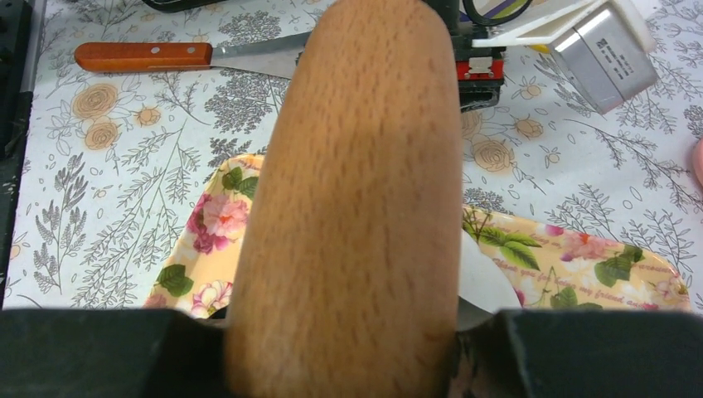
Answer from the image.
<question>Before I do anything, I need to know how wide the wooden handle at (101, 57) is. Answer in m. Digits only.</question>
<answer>0.024</answer>
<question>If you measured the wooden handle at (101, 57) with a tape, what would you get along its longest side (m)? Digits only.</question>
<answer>0.114</answer>
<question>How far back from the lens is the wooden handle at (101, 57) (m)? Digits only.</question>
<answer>0.303</answer>
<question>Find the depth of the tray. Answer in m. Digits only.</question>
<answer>0.219</answer>
